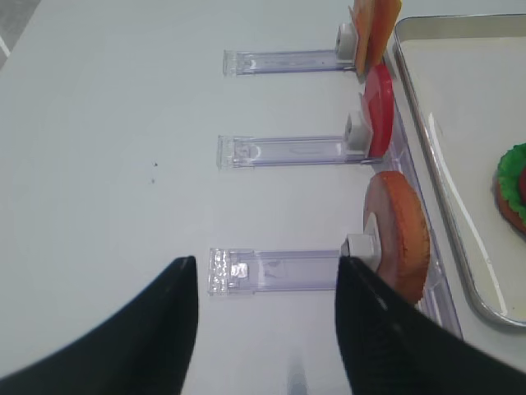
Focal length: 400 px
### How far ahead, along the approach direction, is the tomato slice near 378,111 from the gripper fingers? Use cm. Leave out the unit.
24

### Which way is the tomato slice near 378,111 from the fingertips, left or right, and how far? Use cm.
right: 10

